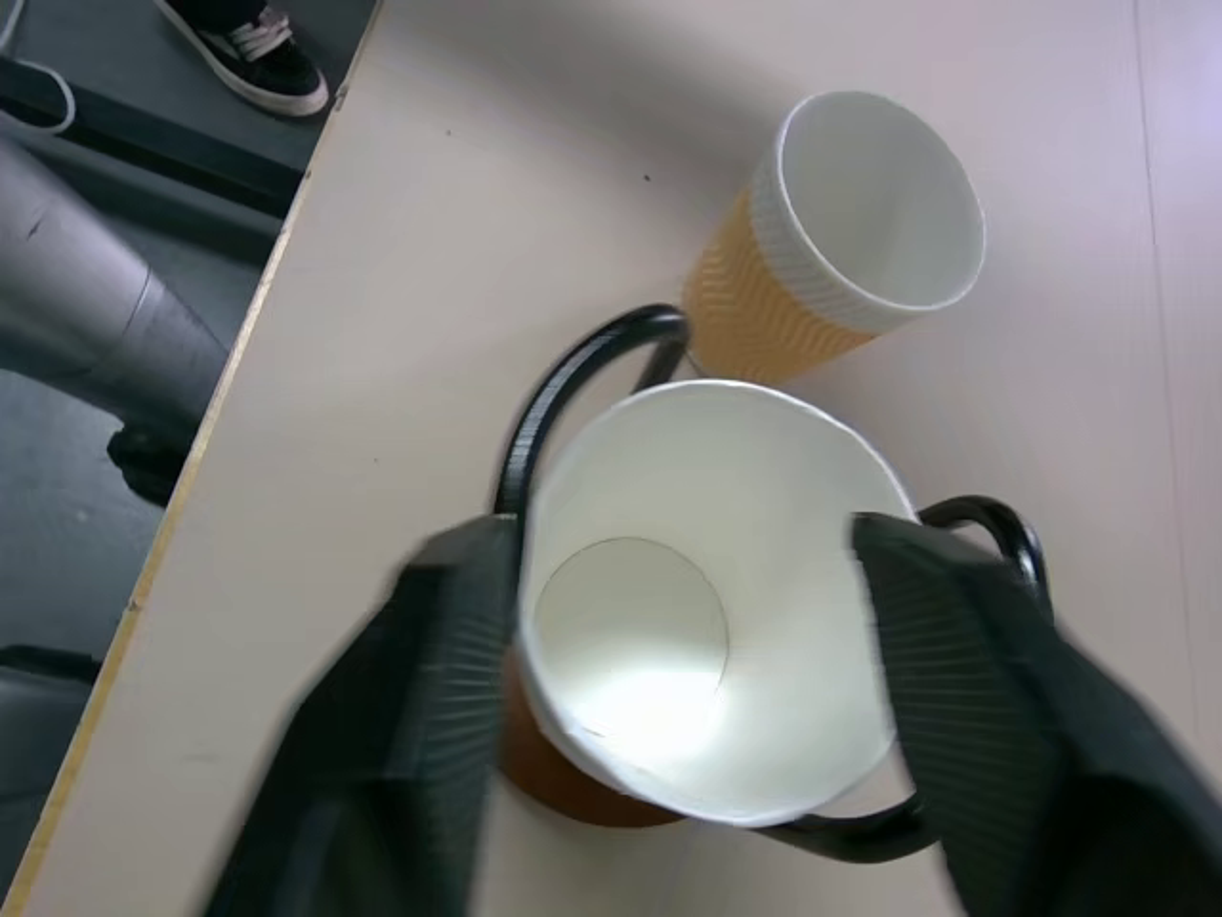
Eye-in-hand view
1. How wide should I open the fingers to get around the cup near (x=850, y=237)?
6.3 cm.
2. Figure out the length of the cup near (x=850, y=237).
9.1 cm.
